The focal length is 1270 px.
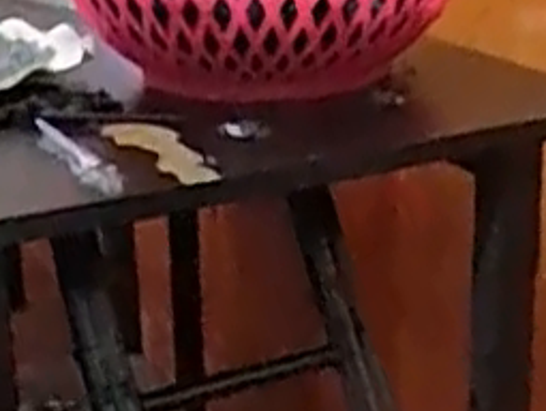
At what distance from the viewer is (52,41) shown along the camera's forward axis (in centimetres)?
94.0

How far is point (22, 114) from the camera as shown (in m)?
0.810

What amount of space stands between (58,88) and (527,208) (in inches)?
12.49

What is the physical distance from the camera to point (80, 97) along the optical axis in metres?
0.837

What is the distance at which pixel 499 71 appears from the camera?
35.31 inches

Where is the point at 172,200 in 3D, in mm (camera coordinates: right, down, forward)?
(-54, -3, 678)

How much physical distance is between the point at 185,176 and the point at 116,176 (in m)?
0.037

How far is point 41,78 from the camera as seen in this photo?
85.0 cm

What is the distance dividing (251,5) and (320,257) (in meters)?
0.176

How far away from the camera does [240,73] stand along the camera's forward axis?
0.820m

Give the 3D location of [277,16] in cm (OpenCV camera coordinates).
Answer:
(0.3, -11.5, 77.0)

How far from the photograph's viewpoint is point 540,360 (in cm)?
124.4

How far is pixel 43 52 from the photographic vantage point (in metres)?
0.933

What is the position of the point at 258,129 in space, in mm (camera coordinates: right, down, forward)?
(-9, -46, 769)

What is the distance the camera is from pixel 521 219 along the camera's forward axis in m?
0.810

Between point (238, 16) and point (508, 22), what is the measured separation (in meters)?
0.489

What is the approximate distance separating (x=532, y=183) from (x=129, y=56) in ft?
0.966
